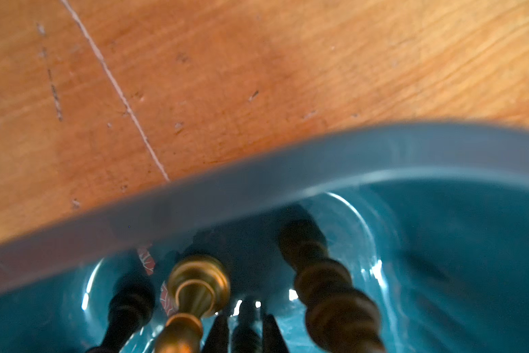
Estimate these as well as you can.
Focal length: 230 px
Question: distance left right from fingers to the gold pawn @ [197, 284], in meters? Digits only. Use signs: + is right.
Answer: -0.016

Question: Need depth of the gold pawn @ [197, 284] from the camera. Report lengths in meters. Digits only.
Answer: 0.083

